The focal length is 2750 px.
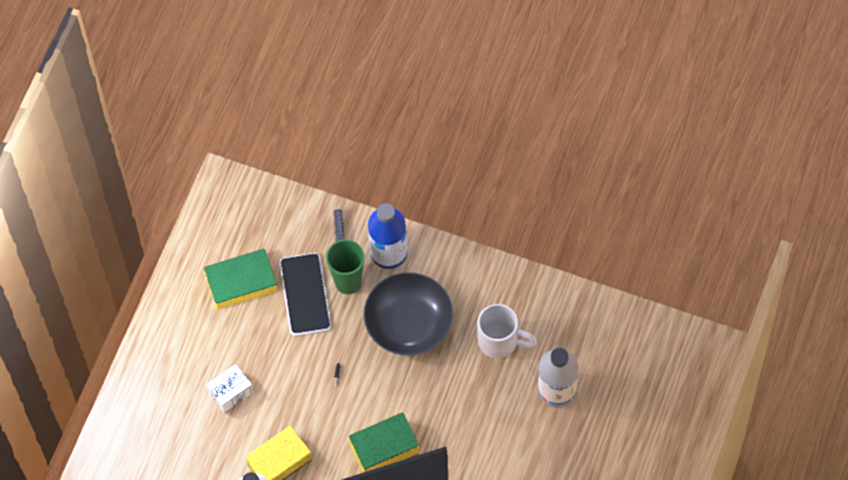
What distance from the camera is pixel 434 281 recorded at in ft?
15.51

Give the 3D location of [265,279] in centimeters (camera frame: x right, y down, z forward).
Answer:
(-27.4, 6.8, 474.4)

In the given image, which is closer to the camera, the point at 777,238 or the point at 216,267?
the point at 216,267

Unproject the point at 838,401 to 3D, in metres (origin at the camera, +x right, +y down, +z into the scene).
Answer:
(0.802, 0.313, 5.315)

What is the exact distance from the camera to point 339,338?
186.20 inches

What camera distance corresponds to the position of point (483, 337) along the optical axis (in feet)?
15.25

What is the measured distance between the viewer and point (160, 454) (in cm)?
465.0

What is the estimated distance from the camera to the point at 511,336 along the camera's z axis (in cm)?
464.3

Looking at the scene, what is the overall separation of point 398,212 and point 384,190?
0.84 m

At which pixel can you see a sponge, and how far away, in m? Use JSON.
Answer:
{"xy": [279, 456], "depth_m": 4.604}

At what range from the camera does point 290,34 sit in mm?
5668

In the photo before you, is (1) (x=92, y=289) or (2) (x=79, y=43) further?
(1) (x=92, y=289)

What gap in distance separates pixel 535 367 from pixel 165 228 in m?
1.09

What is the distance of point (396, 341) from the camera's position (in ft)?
15.48

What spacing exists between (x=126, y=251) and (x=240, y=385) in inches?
30.10

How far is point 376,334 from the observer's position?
4711 mm

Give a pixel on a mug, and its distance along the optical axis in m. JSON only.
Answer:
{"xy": [500, 331], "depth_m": 4.724}

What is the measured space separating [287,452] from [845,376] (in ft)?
4.20
